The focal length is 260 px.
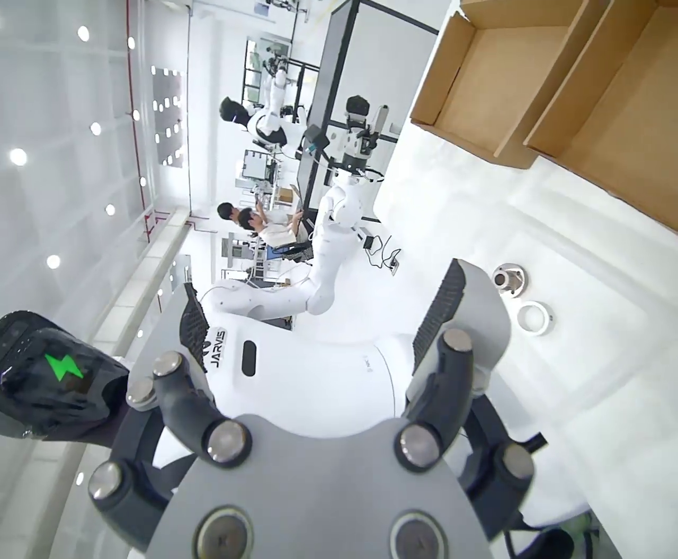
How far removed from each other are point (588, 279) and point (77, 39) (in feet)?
17.634

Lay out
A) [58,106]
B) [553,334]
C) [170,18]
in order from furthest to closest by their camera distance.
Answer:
[170,18], [58,106], [553,334]

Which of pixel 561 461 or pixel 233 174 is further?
pixel 233 174

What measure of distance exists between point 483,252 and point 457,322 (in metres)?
0.438

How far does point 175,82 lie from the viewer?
4491 millimetres

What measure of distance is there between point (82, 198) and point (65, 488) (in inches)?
154.83

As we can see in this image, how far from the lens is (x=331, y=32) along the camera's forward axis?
88.1 centimetres

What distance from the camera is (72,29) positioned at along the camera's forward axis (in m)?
2.839

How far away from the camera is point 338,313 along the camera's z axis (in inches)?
118.19

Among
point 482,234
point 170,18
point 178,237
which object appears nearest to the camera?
point 482,234

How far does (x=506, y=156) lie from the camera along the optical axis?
0.359 meters

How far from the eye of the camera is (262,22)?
162.00 inches

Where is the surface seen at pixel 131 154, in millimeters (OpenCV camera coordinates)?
(-3547, -2078, 4568)

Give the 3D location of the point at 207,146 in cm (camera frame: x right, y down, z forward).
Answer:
(-236.8, -245.1, 509.0)

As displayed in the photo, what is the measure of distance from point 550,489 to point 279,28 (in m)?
5.939

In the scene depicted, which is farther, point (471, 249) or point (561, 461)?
point (471, 249)

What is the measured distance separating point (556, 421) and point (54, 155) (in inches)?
194.57

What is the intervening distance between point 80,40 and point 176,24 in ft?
5.335

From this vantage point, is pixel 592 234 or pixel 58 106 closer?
pixel 592 234

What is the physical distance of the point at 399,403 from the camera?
1.483 feet

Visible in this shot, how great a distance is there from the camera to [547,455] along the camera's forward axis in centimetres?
30.4

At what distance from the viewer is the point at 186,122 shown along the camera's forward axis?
484.4 cm

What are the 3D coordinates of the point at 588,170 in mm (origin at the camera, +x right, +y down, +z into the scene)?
(339, -125, 295)
